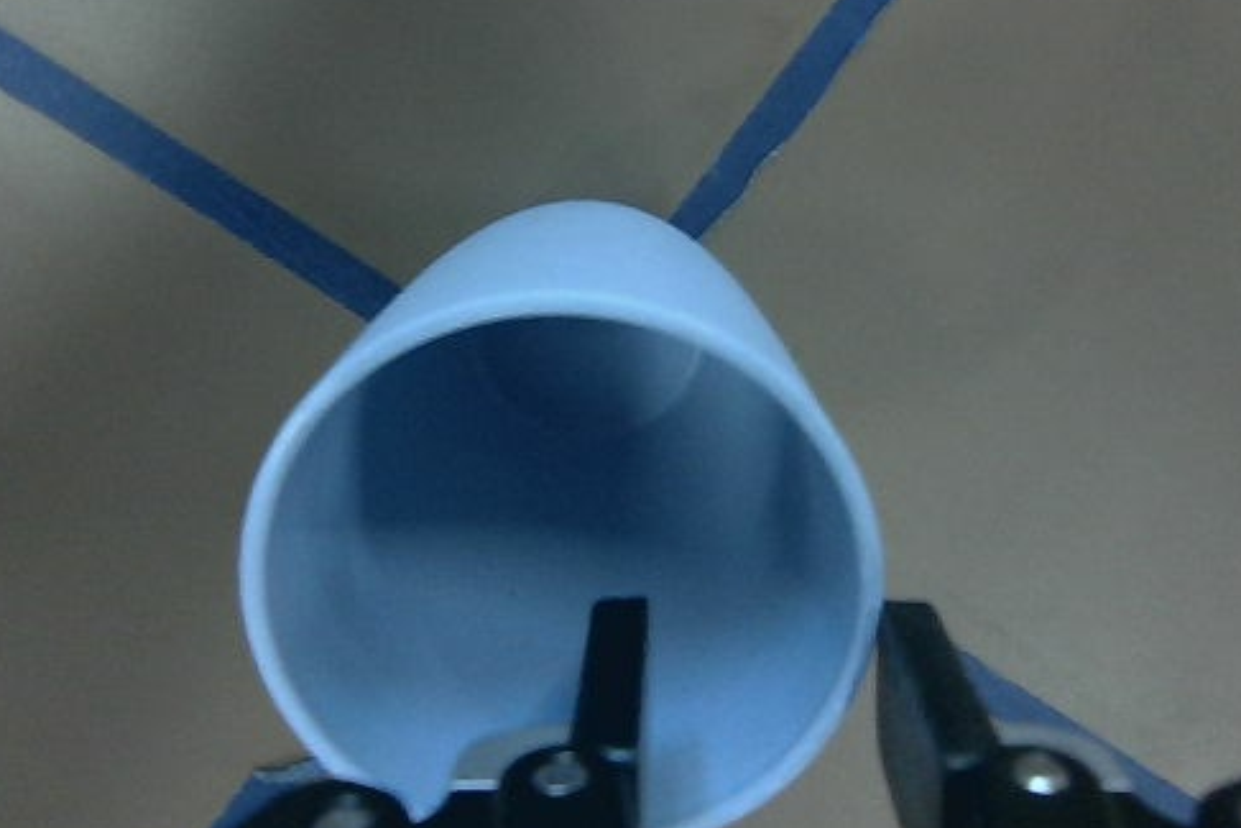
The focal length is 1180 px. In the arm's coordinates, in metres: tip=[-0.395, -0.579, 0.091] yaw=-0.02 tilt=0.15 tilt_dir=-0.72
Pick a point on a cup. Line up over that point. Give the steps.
Cup: pixel (573, 420)
Spot straight below the gripper: (702, 502)
Offset right in the image ~ -0.022 m
Offset up in the image ~ 0.005 m
Image right, in the arm's axes = (cos(yaw), sin(yaw)) = (cos(-0.02), sin(-0.02)) = (1.000, -0.020)
Image up, in the arm's axes = (-sin(yaw), cos(yaw)) = (0.020, 1.000)
Move = offset right * image right + offset up * image up = -0.022 * (1.000, -0.020) + 0.005 * (0.020, 1.000) = (-0.022, 0.005) m
Target = tip + move = (-0.395, -0.579) + (-0.022, 0.005) = (-0.417, -0.574) m
Distance to move = sqrt((-0.022)**2 + 0.005**2) = 0.023 m
Lined up before the move (within 0.02 m)? 0.023 >= 0.02, so no
